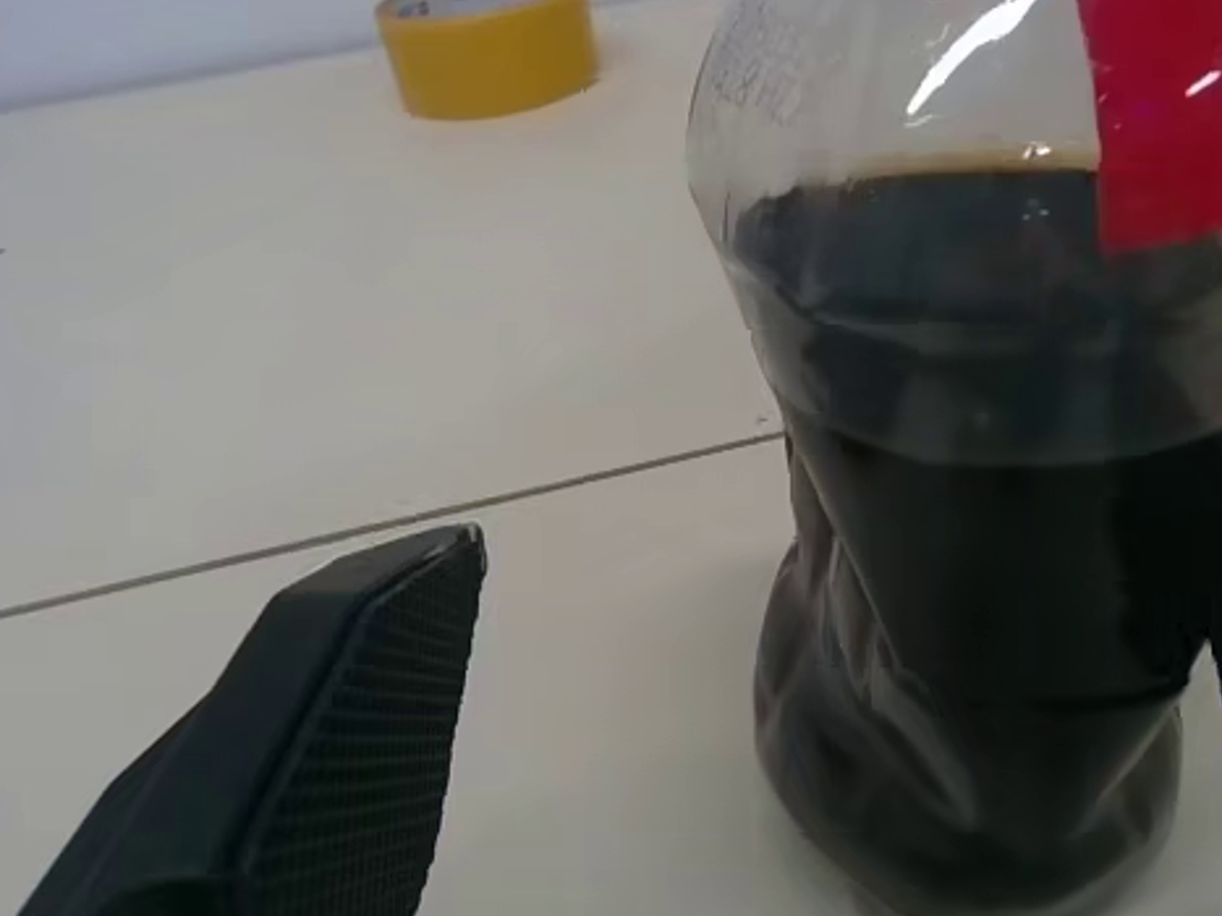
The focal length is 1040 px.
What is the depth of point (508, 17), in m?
0.40
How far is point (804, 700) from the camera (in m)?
0.12
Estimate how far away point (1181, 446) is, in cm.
8.2
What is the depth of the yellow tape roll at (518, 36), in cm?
42.3
